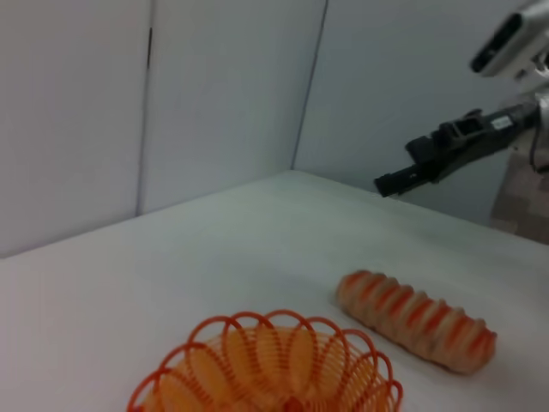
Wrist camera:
the basket at (267, 368) distance from lens = 36.7 cm
the bread at (413, 317) tip-to-tip length = 13.9 cm
the bread at (413, 317) width = 5.1 cm
d(the bread at (413, 317), the basket at (267, 368)) = 14.3 cm
